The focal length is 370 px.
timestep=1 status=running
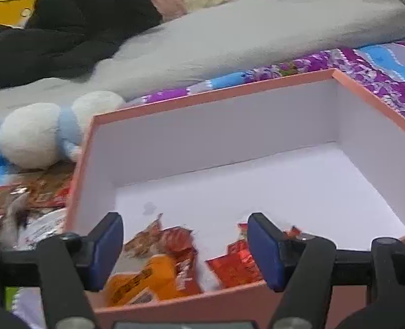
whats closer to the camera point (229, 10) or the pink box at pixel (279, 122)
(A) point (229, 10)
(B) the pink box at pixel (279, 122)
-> (B)
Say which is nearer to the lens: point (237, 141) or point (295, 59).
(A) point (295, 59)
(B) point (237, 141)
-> (B)
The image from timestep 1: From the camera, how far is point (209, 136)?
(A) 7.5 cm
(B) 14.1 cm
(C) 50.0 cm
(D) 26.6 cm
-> (C)
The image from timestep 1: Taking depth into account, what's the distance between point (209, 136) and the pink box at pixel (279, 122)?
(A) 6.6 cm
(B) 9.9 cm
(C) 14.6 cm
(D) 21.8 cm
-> (B)
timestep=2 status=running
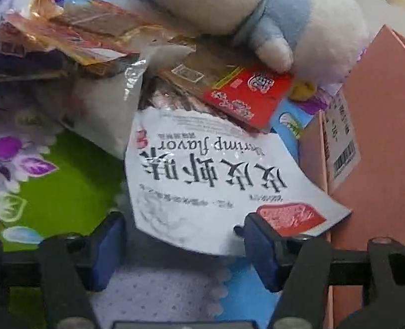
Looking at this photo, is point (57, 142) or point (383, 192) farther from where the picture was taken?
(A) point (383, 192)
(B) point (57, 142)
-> (B)
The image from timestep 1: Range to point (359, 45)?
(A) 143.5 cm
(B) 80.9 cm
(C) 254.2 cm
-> (B)
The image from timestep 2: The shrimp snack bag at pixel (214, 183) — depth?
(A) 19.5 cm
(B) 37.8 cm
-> (A)
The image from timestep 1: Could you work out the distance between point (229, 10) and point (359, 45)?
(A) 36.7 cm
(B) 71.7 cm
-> (A)
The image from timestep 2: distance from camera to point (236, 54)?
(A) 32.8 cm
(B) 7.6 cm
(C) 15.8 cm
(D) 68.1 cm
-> (A)
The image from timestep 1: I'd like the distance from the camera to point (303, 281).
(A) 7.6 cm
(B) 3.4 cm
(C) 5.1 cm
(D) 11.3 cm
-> (A)
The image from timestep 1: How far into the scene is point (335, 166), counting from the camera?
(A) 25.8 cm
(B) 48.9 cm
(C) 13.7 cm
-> (B)
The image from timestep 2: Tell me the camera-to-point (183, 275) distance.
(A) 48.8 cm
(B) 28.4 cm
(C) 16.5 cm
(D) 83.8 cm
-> (C)
